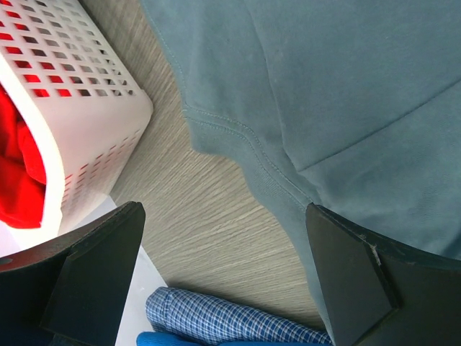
Of the two candidates, the white basket located at (88, 122) and the cloth located at (210, 321), the one nearest the TCP is the white basket.
